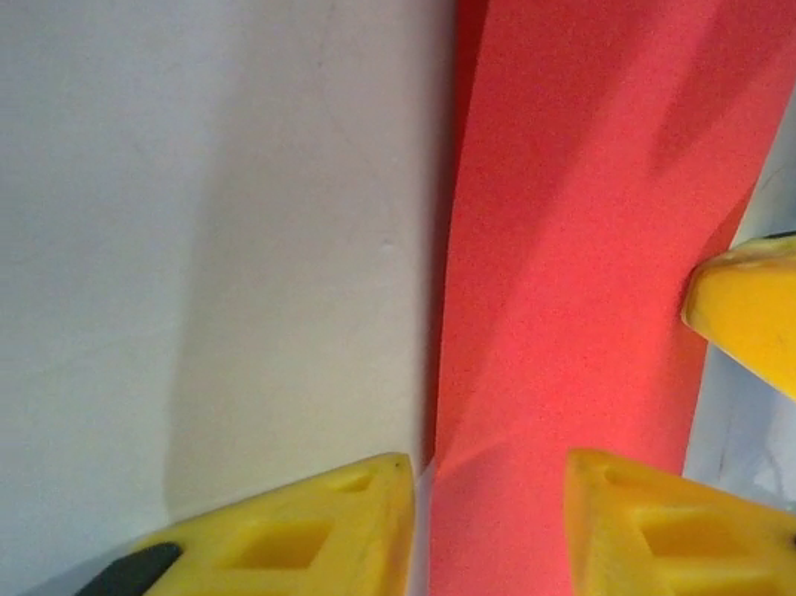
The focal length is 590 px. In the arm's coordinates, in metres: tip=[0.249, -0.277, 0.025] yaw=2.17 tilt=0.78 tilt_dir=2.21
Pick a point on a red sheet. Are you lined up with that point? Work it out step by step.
Red sheet: at (625, 128)
Where the gripper would land if lowered straight down: (453, 453)
Offset right in the image ≈ 0.040 m
Offset up in the image ≈ 0.049 m
Image right, in the arm's axes = (cos(yaw), sin(yaw)) = (cos(2.17), sin(2.17)) = (-0.564, 0.826)
Image up, in the arm's axes = (-sin(yaw), cos(yaw)) = (-0.826, -0.564)
Move = offset right · image right + offset up · image up = 0.040 · (-0.564, 0.826) + 0.049 · (-0.826, -0.564) = (-0.063, 0.005) m
Goal = tip + move = (0.249, -0.277) + (-0.063, 0.005) = (0.186, -0.272) m
Length of the move = √((-0.063)² + 0.005²) = 0.063 m
Lined up (within 0.02 m)? 0.063 ≥ 0.02, so no
